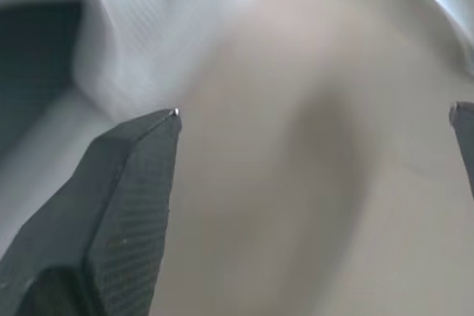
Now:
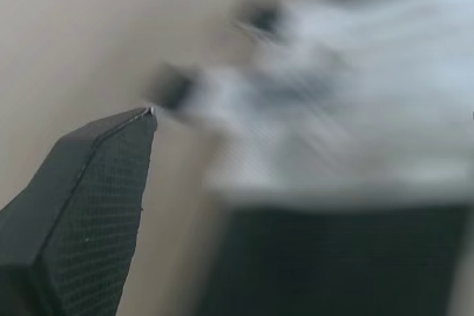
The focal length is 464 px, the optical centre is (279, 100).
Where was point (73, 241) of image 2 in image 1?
on the gripper
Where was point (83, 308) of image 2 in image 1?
on the gripper
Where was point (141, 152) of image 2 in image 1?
on the gripper
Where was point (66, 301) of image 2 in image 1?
on the gripper
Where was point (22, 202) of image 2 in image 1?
on the gripper
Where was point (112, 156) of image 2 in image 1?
on the gripper
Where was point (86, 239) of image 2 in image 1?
on the gripper
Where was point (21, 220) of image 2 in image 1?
on the gripper
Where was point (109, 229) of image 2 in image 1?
on the gripper
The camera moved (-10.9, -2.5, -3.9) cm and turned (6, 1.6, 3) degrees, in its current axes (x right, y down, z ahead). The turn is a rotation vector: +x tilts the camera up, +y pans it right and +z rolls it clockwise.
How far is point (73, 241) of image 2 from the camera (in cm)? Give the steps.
Same point in image 1: it moves with the camera, so can't triangulate
Estimated depth ≈ 6.3 cm
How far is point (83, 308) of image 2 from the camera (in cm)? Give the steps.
Same point in image 1: it moves with the camera, so can't triangulate
Estimated depth ≈ 6.6 cm
